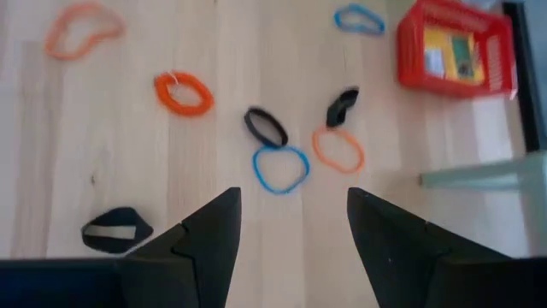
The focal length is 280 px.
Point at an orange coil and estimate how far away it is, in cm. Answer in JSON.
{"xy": [321, 131], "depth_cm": 32.7}
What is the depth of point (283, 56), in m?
0.327
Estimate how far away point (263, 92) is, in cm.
31.3
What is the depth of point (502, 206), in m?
0.396
